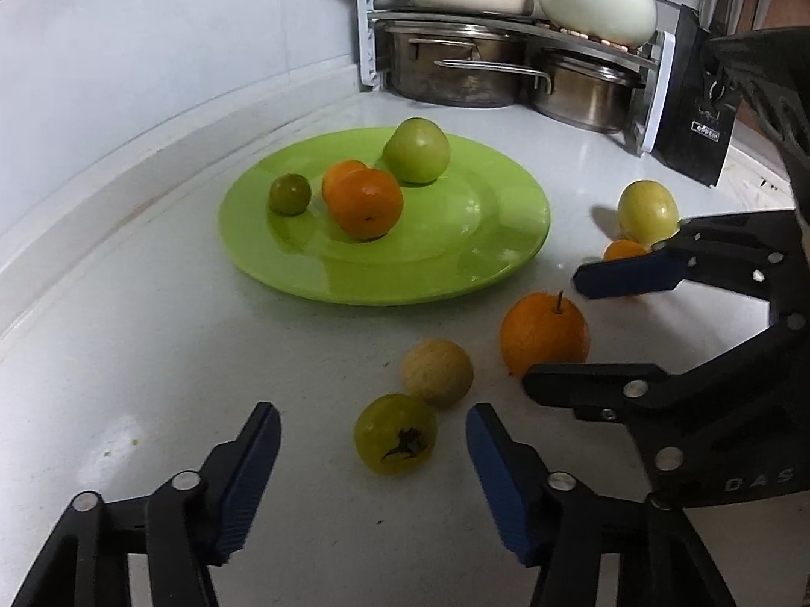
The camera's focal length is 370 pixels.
**Question:** Does the pot rack located at (367, 38) have to move farther from or closer to the camera to get to the green apple?
A) farther
B) closer
**Answer:** B

**Question:** Is the small green fruit located at (290, 192) sitting left or right of the tan round fruit located at (437, 372) in the photo?
A) left
B) right
**Answer:** A

**Question:** Using the green tomato located at (395, 441) as the baseline, is the small green fruit located at (290, 192) closer to the camera or farther from it?
A) closer
B) farther
**Answer:** B

**Question:** Pretend the robot grabs the yellow-green fruit located at (646, 212) and brings it to the small green fruit located at (290, 192). Does the gripper carry it left or right in the frame?
A) right
B) left
**Answer:** B

**Question:** From this view, does the green tomato located at (395, 441) appear narrower than 5.2 centimeters?
A) No
B) Yes
**Answer:** B

**Question:** Could you work out how the yellow-green fruit located at (646, 212) must move to reach the pot rack located at (367, 38), in terms of the camera's left/right, up/down and forward/back?
A) right by 19.0 centimeters, up by 30.8 centimeters, forward by 21.0 centimeters
B) right by 19.0 centimeters, down by 30.8 centimeters, forward by 21.0 centimeters
C) left by 19.0 centimeters, up by 30.8 centimeters, forward by 21.0 centimeters
D) left by 19.0 centimeters, down by 30.8 centimeters, forward by 21.0 centimeters
**Answer:** C

**Question:** Across the image, toward the green plate located at (437, 261), which way does the small green fruit located at (290, 192) need to go? Left or right?
A) right
B) left
**Answer:** A

**Question:** If someone slid the green tomato located at (395, 441) over to the small green fruit located at (290, 192), would it travel up or down in the frame?
A) down
B) up
**Answer:** B

